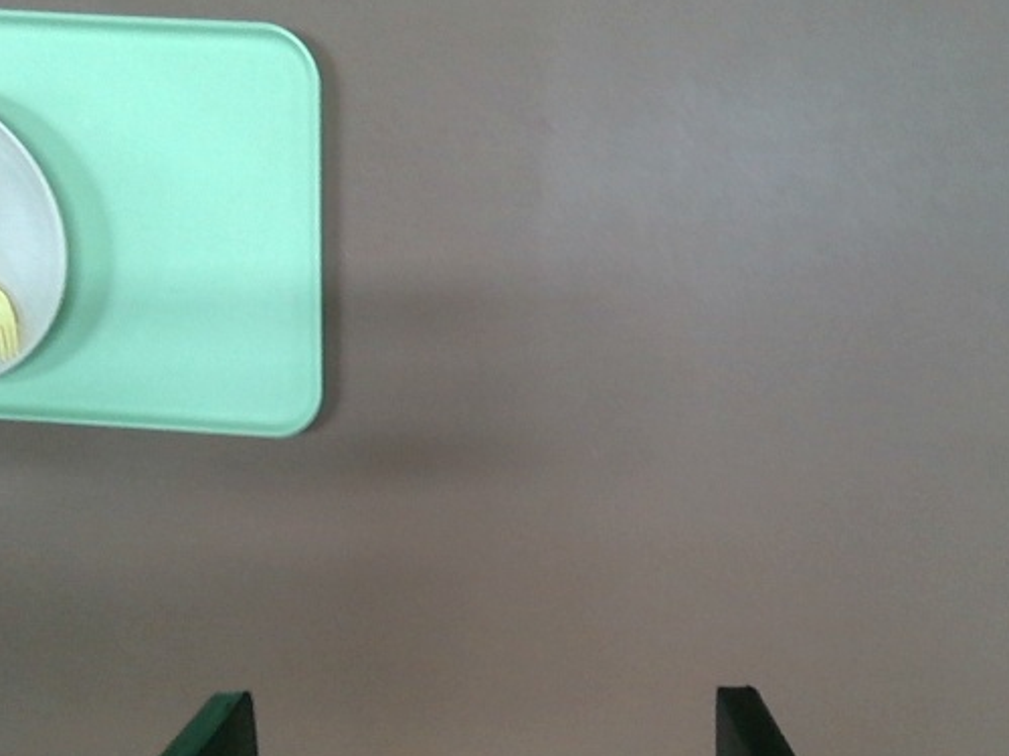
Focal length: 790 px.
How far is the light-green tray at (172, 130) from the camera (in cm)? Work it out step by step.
Actual size ≈ 26.9 cm
Edge pixels: (104, 17), (104, 423)
Size in pixels = 423 - 17 = 406 px
Depth = focal length × actual size / size in pixels = 790 × 26.9 / 406 = 52.3 cm
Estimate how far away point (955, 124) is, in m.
0.484
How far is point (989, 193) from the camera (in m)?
0.493
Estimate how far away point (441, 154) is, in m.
0.504
